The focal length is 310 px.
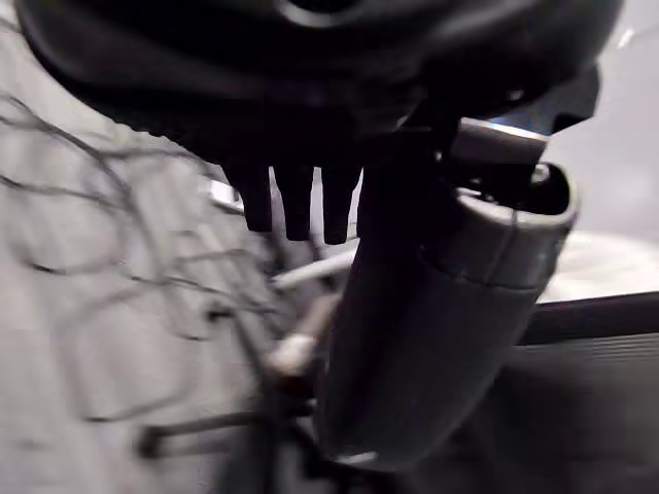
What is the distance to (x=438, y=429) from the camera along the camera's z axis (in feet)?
0.366

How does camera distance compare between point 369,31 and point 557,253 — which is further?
point 557,253

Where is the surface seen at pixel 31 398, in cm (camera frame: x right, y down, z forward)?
(-54.0, 24.2, 52.8)

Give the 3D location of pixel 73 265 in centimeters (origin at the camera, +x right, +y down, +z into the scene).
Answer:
(-57.5, 1.4, 66.0)

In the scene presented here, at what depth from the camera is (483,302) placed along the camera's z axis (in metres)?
0.070

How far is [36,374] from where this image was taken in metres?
0.545

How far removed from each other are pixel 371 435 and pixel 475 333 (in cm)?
5.7

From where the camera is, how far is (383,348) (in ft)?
0.286

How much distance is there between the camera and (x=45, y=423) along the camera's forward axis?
53.5 cm

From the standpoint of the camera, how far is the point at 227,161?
0.074 metres

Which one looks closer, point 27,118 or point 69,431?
point 69,431

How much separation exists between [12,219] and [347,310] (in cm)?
80.1

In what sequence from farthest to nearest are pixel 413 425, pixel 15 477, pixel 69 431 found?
pixel 69 431, pixel 15 477, pixel 413 425

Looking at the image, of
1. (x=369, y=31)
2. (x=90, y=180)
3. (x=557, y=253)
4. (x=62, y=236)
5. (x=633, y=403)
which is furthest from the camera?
(x=90, y=180)

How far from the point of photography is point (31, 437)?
0.510m

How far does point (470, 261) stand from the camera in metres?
0.066

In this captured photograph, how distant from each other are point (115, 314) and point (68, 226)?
0.214m

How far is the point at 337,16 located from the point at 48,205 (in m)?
0.873

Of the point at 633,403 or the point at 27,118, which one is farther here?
the point at 27,118

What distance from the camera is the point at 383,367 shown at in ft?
0.297

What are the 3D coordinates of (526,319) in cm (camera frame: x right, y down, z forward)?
(4.5, 1.5, 7.6)

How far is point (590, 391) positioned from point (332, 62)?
431 millimetres

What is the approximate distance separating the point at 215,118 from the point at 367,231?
0.145ft
